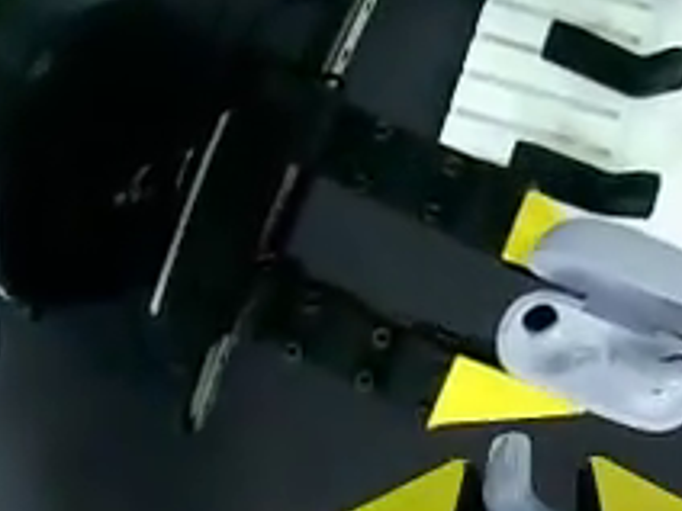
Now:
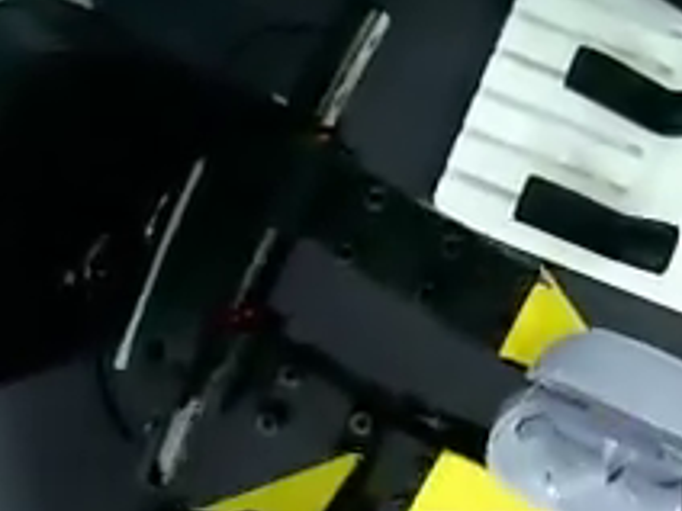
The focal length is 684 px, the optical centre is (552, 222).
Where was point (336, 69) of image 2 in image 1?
[338, 30]
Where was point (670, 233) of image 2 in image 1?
[652, 181]
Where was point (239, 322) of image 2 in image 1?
[263, 262]
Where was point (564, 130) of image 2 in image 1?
[545, 101]
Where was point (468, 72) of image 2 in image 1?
[451, 57]
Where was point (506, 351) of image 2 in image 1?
[507, 256]
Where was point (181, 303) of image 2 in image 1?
[214, 239]
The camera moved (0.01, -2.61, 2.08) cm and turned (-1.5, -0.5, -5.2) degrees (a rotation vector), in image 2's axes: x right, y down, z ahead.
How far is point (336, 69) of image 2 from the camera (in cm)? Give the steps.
Same point in image 1: (338, 30)
Lens distortion: too large to triangulate
Depth by eye ≈ 14.8 cm
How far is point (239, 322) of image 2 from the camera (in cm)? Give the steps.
Same point in image 1: (263, 262)
Lens distortion: too large to triangulate
Depth by eye ≈ 14.3 cm
